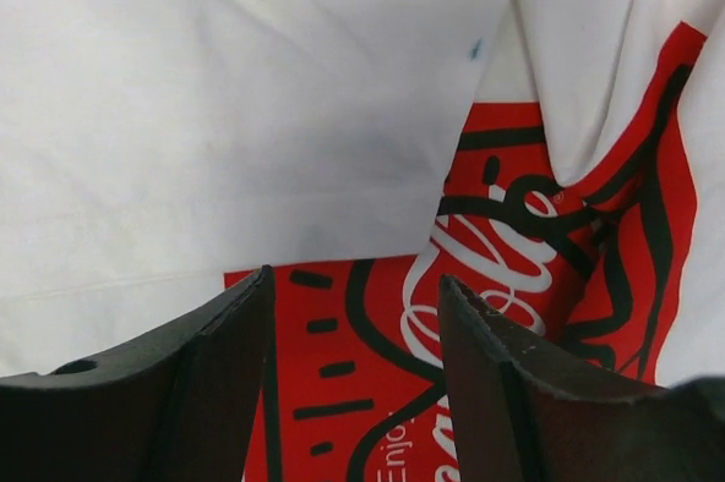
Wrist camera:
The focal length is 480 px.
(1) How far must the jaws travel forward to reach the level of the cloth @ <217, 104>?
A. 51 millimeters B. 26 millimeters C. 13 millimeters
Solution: A
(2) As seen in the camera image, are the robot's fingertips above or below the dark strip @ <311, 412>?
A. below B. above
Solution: B
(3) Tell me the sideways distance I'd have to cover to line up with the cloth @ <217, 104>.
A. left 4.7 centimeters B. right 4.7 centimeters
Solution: A
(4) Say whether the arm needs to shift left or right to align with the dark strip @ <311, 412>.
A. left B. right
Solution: A
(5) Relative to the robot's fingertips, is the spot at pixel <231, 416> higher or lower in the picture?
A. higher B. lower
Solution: B
